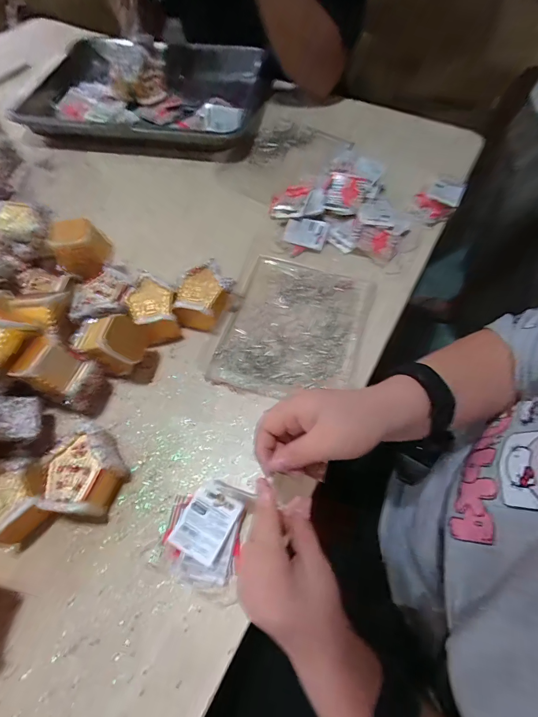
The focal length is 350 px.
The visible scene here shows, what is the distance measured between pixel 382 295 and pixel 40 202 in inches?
23.34

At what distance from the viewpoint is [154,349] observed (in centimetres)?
43.5

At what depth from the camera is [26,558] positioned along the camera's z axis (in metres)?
0.32

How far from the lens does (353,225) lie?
502 millimetres

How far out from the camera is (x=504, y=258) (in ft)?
2.48

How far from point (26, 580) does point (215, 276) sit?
0.36m

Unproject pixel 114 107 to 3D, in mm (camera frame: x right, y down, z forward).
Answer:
(-296, -482, 667)

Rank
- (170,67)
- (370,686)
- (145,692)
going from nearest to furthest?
(370,686) → (145,692) → (170,67)

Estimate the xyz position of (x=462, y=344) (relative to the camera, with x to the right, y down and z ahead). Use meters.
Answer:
(0.190, -0.014, 0.340)

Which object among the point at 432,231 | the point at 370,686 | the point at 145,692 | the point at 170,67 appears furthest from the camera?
the point at 170,67

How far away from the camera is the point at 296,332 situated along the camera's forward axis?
1.446ft

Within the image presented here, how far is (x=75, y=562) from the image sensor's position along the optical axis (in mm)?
320

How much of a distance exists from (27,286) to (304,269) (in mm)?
356

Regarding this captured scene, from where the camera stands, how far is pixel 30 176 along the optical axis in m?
0.61

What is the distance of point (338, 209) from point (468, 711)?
55.1 centimetres

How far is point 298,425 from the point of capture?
0.907 feet

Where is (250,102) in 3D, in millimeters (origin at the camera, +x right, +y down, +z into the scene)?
(-39, -548, 743)

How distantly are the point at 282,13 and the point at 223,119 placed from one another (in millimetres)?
286

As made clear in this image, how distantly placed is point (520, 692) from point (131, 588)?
0.970 ft

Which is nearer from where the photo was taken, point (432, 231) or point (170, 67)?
point (432, 231)

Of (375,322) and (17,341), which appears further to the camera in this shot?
(375,322)

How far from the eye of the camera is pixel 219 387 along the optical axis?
1.335 feet

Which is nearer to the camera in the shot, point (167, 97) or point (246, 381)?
point (246, 381)
